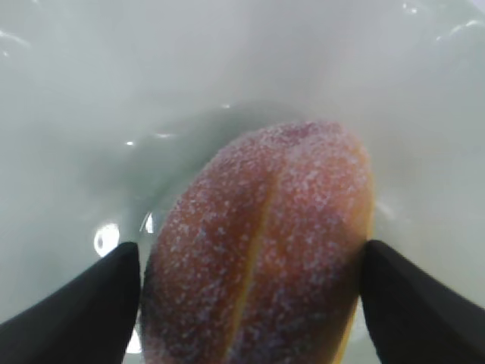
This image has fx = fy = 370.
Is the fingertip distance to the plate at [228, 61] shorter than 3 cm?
no
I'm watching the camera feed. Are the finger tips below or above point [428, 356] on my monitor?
above
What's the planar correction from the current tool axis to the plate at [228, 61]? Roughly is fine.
1 cm to the left / 6 cm up
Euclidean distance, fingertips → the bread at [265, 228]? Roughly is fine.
3 cm
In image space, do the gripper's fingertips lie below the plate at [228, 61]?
yes
